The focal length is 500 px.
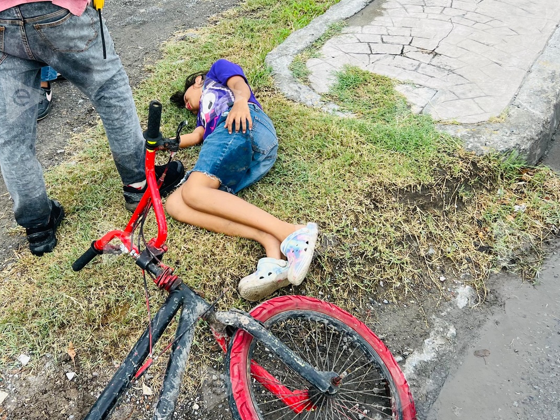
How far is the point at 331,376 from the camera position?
1808 mm

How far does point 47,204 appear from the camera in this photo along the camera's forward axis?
2.37 meters

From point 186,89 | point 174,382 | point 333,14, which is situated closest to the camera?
point 174,382

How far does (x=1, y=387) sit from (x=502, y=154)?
286 centimetres

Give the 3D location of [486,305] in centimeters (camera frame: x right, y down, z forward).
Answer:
(96, 44, 249)

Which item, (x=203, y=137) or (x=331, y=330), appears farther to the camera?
(x=203, y=137)

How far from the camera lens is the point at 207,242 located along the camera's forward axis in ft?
8.33

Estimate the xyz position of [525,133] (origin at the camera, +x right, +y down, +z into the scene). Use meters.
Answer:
(1.45, -0.46, 3.13)

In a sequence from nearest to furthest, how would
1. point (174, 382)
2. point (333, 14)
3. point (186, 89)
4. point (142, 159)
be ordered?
point (174, 382) → point (142, 159) → point (186, 89) → point (333, 14)

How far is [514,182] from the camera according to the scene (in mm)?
3030

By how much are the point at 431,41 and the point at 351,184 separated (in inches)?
72.4

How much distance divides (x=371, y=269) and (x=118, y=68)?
5.08ft

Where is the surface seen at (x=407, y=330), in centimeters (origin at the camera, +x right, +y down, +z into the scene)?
(56, 53, 235)

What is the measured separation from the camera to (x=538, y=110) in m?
3.28

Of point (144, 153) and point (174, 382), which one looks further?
point (144, 153)

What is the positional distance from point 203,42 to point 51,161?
1.76 metres

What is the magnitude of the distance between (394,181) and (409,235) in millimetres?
355

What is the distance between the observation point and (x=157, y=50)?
4.08 metres

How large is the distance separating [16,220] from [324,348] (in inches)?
65.0

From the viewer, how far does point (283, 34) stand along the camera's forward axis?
4093 mm

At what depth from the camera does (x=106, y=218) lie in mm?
2684

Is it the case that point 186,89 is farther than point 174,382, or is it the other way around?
point 186,89

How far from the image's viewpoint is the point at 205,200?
2510mm
